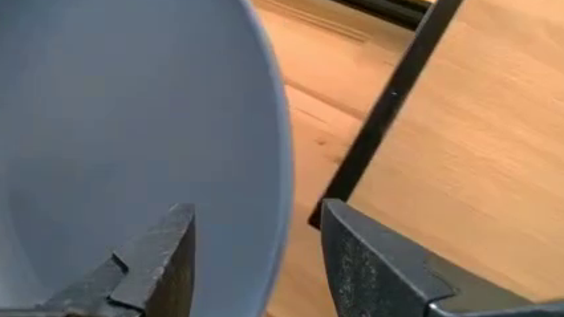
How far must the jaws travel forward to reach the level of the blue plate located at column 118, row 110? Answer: Approximately 8.7 cm.
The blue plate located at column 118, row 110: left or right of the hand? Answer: Hmm, left.
